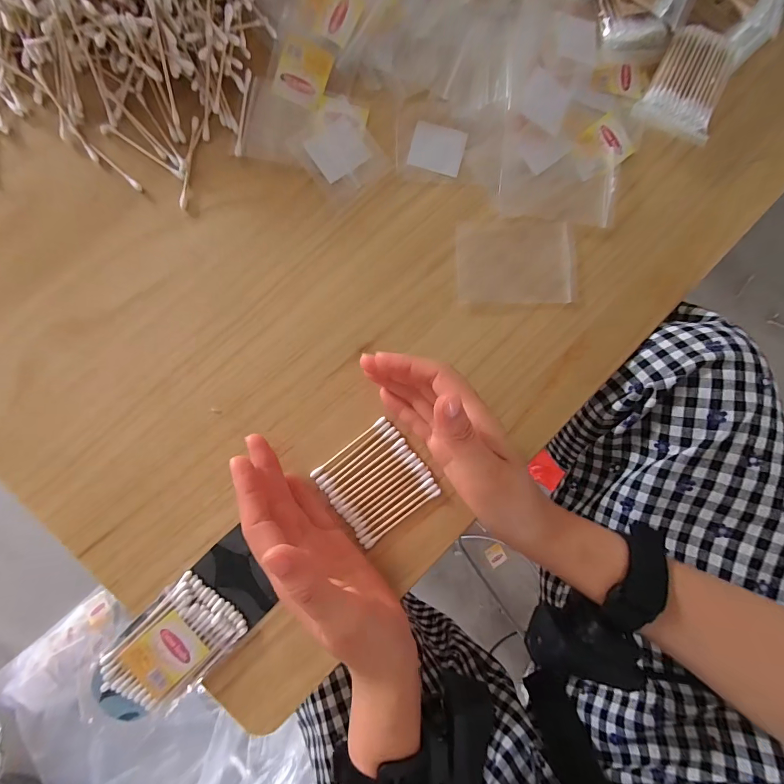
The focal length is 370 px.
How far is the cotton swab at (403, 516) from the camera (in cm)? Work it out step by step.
Edge pixels: (364, 546), (439, 488)
True size ≈ 7.0 cm
Size in pixels = √((439 - 364)² + (546 - 488)²) = 95 px
Distance from the camera = focal length × true size / size in pixels = 370 × 7.0 / 95 = 27.3 cm
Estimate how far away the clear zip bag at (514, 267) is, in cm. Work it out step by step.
Edge pixels: (456, 262), (574, 262)
True size ≈ 9.5 cm
Size in pixels = 574 - 456 = 118 px
Distance from the camera = focal length × true size / size in pixels = 370 × 9.5 / 118 = 29.8 cm
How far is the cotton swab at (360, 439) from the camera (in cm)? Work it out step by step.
Edge pixels: (312, 478), (386, 419)
True size ≈ 6.9 cm
Size in pixels = √((386 - 312)² + (478 - 419)²) = 95 px
Distance from the camera = focal length × true size / size in pixels = 370 × 6.9 / 95 = 26.9 cm
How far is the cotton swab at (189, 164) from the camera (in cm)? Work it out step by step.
Edge pixels: (198, 116), (181, 210)
True size ≈ 7.1 cm
Size in pixels = √((198 - 181)² + (210 - 116)²) = 96 px
Distance from the camera = focal length × true size / size in pixels = 370 × 7.1 / 96 = 27.4 cm
